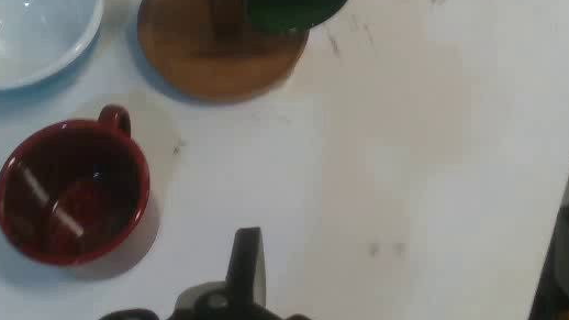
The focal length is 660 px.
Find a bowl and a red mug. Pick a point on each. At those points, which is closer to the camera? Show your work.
Bowl: pixel (11, 9), depth ≈ 57.1 cm
Red mug: pixel (71, 192), depth ≈ 51.8 cm
Compare the depths: 51.8 < 57.1
Closer: red mug
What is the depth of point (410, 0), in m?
0.611
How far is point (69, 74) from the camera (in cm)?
56.6
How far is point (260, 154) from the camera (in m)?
0.547
